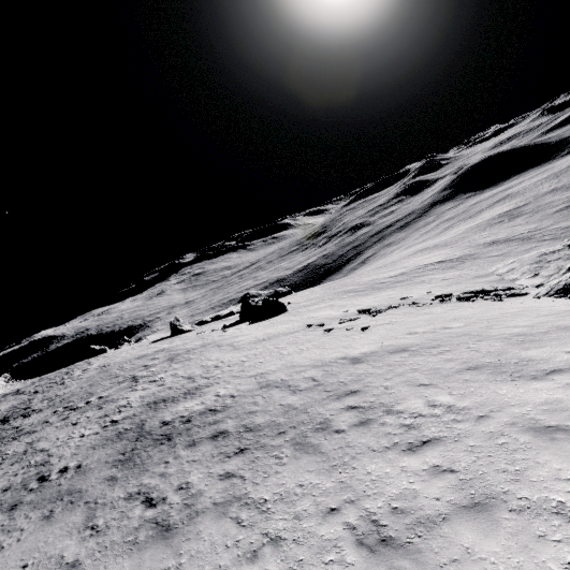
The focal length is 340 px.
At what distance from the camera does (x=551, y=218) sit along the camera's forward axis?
5001cm

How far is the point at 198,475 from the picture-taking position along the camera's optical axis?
1029 centimetres

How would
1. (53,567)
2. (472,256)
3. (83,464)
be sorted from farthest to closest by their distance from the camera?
(472,256)
(83,464)
(53,567)

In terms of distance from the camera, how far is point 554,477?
5475 mm

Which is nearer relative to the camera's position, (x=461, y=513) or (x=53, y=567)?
(x=461, y=513)

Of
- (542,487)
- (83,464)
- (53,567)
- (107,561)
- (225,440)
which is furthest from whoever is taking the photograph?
(83,464)

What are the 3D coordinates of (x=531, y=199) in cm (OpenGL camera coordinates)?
(5151, 1762, -6986)

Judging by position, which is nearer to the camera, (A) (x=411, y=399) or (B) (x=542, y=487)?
(B) (x=542, y=487)

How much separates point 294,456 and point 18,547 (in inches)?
358

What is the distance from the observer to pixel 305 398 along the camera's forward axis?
1260 cm

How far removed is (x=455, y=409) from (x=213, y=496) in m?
6.76

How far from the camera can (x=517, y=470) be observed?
5.89 metres

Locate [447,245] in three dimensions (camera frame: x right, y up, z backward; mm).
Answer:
(29819, 7047, -61873)

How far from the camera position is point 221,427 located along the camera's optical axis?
1288 cm

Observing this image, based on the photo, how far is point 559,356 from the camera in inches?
375

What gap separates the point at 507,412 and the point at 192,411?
1269 centimetres

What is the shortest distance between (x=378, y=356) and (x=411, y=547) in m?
9.62

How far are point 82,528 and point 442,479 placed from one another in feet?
33.7

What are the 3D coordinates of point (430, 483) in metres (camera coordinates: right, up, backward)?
(2.86, -3.90, -6.42)

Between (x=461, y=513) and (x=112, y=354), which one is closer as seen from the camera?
(x=461, y=513)

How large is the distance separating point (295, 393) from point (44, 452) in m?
15.1

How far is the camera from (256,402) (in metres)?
14.0

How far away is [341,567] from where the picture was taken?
5459 mm
